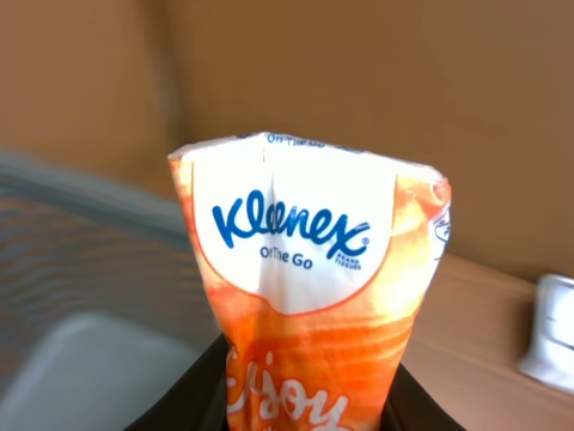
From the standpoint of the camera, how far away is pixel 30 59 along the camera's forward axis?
0.47m

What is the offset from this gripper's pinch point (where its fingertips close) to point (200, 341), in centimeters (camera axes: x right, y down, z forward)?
(-10.5, 11.7, 37.2)

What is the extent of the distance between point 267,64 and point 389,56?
17.7 cm

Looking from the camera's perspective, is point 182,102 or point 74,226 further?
point 182,102

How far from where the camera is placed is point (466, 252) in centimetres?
63.0

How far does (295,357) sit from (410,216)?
3.2 centimetres

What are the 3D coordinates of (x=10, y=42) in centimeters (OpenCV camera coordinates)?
(-31.0, -19.4, 44.1)

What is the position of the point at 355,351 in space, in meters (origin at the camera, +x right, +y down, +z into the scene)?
(0.012, 0.024, 0.067)

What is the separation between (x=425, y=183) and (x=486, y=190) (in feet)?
1.73

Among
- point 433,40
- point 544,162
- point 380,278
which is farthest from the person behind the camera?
point 544,162

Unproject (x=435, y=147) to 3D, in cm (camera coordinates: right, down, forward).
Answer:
(20.1, -9.1, 51.7)

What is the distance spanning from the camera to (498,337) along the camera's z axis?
1.801ft

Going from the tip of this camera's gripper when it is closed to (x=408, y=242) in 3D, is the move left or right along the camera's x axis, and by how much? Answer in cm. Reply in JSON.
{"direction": "right", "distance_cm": 1.9}

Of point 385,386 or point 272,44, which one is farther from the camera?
point 272,44

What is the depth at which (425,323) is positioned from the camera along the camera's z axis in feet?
1.82

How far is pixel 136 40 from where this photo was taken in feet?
1.98

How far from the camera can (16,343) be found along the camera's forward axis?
1.430 feet

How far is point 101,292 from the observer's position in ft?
1.47

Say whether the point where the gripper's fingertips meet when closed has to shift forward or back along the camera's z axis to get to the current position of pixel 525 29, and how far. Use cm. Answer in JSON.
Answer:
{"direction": "forward", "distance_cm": 28.0}

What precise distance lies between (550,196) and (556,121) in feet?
0.38

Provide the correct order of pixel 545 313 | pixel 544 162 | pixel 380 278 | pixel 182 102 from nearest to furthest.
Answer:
pixel 380 278
pixel 544 162
pixel 545 313
pixel 182 102

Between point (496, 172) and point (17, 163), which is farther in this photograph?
point (496, 172)

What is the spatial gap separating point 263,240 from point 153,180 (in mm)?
666

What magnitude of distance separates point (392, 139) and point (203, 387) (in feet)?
1.70

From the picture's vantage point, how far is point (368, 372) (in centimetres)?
6.7

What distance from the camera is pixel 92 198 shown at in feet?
1.04

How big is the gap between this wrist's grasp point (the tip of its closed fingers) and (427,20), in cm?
42.2
